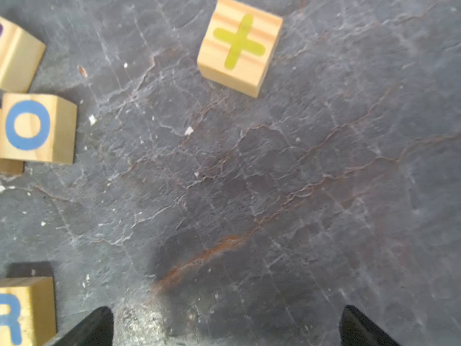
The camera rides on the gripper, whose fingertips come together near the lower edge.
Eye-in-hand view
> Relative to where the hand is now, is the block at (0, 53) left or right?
Left.
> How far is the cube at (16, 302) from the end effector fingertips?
4.2 inches.
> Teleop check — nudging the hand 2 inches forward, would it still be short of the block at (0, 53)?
Yes.
